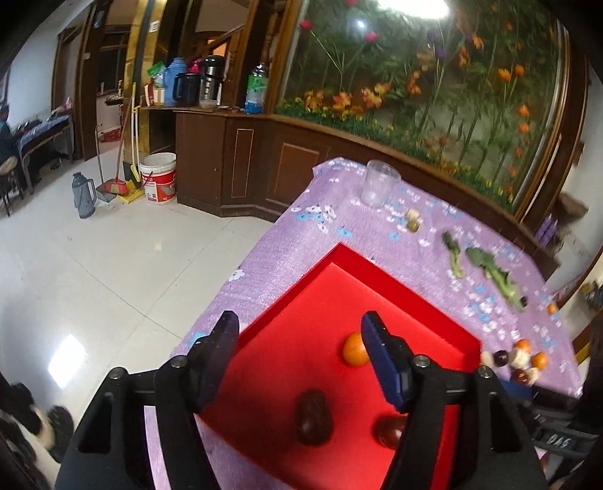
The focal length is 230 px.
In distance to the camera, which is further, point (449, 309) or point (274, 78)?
point (274, 78)

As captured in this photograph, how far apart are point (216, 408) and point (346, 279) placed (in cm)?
20.3

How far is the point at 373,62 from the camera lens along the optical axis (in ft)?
2.977

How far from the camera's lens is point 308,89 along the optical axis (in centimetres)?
111.8

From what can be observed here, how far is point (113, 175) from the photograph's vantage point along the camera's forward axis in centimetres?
168.7

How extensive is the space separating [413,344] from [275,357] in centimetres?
15.8

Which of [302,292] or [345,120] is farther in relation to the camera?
[345,120]

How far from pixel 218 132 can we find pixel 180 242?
712mm

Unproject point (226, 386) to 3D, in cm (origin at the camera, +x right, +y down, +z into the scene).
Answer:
(-5.9, 10.5, 15.4)

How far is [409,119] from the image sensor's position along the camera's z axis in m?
1.065

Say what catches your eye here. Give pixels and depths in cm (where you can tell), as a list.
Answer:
- clear plastic cup [378,183]
- red tray [377,275]: 26.4 cm
- orange fruit [354,349]: 18.6 cm
- dark red date [314,417]: 13.3 cm

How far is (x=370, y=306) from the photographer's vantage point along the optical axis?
10.10 inches

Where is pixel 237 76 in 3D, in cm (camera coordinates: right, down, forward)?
(-38.1, -107.7, 106.9)

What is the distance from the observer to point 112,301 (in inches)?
35.15

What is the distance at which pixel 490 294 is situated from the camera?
344 millimetres

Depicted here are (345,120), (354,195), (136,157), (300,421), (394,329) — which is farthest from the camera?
(136,157)

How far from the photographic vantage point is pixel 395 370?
0.069 metres

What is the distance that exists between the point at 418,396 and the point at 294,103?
58.20 inches
